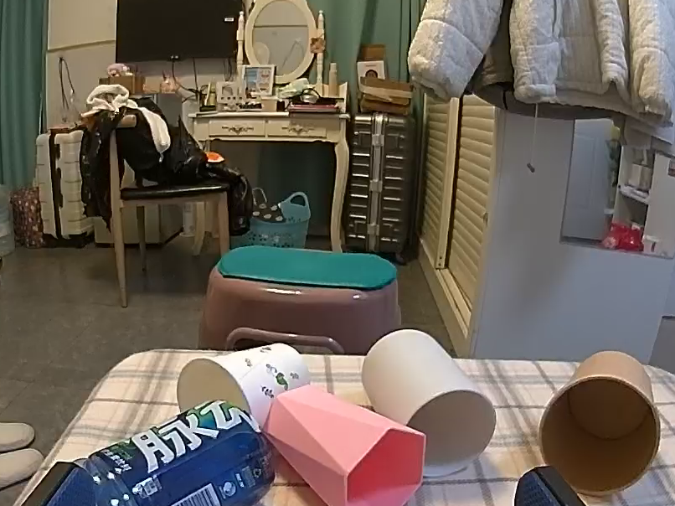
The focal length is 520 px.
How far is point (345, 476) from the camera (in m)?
0.27
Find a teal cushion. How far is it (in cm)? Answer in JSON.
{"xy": [306, 268], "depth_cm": 88.1}
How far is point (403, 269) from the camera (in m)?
2.40
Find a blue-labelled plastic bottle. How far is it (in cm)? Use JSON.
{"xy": [181, 491], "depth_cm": 24.6}
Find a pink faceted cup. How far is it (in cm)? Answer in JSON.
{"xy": [348, 462], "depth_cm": 27.0}
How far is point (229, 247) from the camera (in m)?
1.83
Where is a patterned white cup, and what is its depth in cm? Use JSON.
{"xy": [244, 382], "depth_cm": 33.2}
